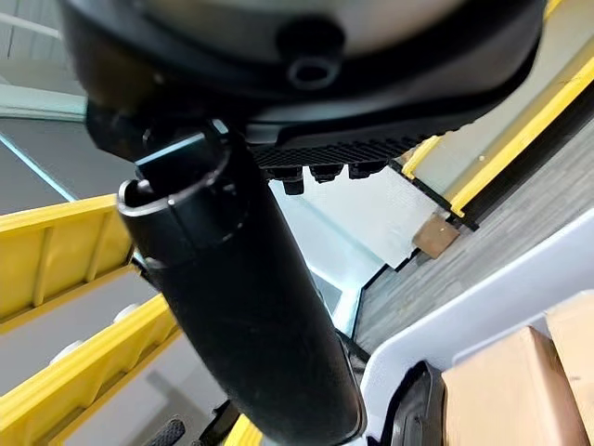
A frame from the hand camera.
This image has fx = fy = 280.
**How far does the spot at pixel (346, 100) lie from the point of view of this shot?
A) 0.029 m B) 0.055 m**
B)

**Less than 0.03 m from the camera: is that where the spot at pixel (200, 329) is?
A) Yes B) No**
B)

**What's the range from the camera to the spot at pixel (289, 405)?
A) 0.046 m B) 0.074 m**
B)

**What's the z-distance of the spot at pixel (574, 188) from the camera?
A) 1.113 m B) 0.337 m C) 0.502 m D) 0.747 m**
A)

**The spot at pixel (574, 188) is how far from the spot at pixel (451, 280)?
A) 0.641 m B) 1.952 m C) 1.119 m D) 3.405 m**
A)

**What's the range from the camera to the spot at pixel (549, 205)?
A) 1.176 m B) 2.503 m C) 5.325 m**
A)

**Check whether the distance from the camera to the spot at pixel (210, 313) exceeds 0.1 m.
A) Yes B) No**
B)

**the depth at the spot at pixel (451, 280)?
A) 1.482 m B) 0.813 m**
A)

